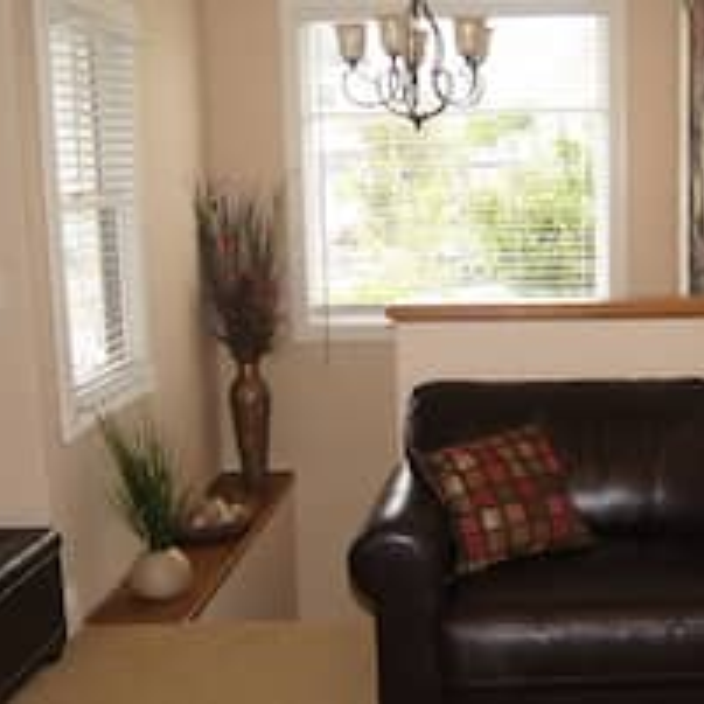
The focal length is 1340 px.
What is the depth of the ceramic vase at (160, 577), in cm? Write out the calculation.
Opposite edges: (128, 574), (193, 574)
Physical size ~ 21.4 cm
Size in pixels = 193 - 128 = 65 px
Distance = focal length * physical size / size in pixels = 1340 * 21.4 / 65 = 441.2 cm
